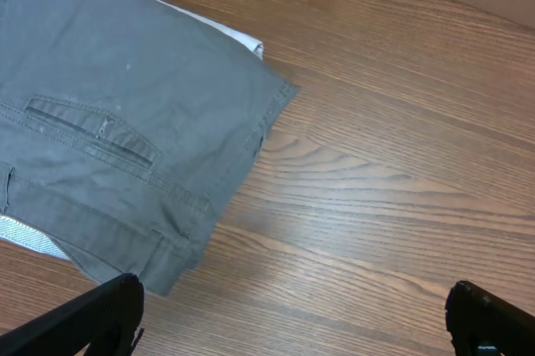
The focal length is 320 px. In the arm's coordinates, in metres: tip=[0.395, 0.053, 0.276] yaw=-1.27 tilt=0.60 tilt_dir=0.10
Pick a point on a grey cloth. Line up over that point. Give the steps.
Grey cloth: at (132, 104)
Going straight down, the gripper lands at: (263, 238)
Offset right in the image ≈ -0.132 m
Offset up in the image ≈ 0.132 m
Image right, in the arm's axes = (cos(yaw), sin(yaw)) = (cos(-1.27), sin(-1.27)) = (0.296, -0.955)
Image up, in the arm's axes = (-sin(yaw), cos(yaw)) = (0.955, 0.296)
Move = offset right × image right + offset up × image up = -0.132 × (0.296, -0.955) + 0.132 × (0.955, 0.296) = (0.087, 0.165) m
Goal = tip + move = (0.395, 0.053) + (0.087, 0.165) = (0.482, 0.218) m
Length of the move = √(0.087² + 0.165²) = 0.187 m
Lined up before moving (within 0.02 m)? 0.187 ≥ 0.02, so no
